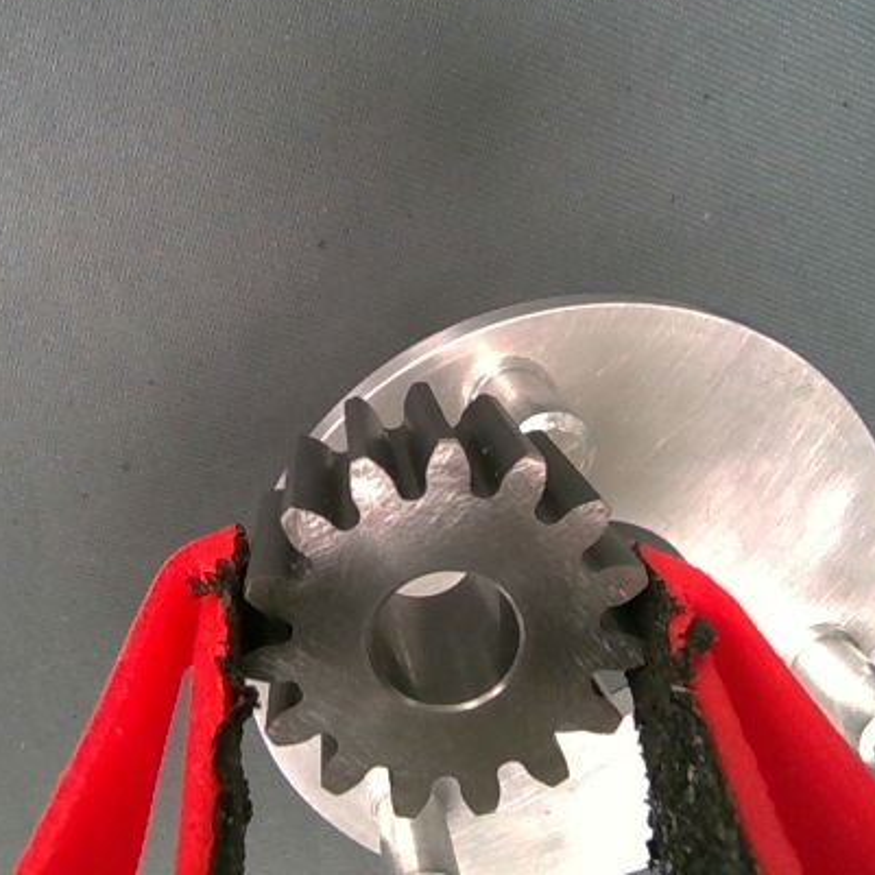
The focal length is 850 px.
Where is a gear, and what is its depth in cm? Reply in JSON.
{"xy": [437, 568], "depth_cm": 8.2}
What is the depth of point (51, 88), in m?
0.14
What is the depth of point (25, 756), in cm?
17.2
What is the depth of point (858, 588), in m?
0.17
